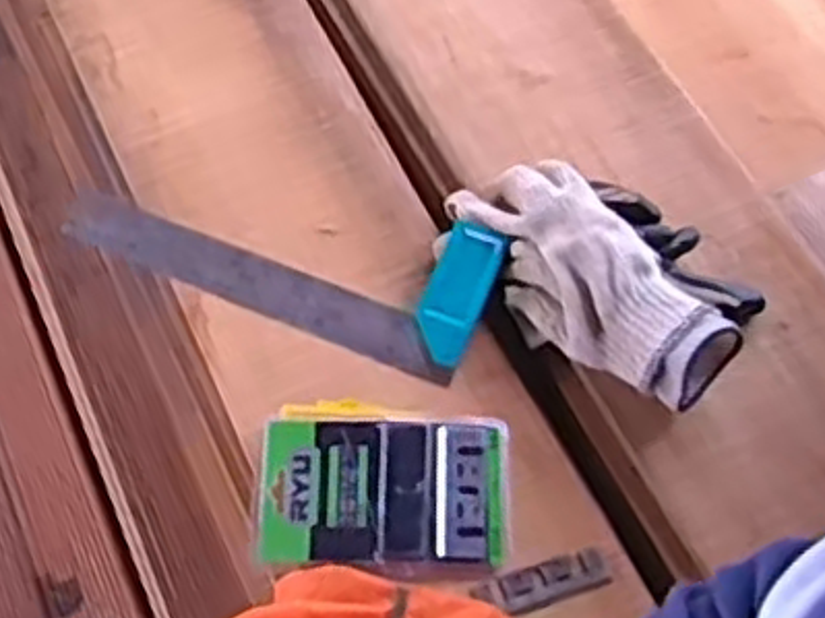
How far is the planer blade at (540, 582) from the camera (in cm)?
71.9
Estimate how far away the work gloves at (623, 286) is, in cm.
79.3
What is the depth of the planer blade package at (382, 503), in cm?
73.8
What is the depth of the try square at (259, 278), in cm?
82.8
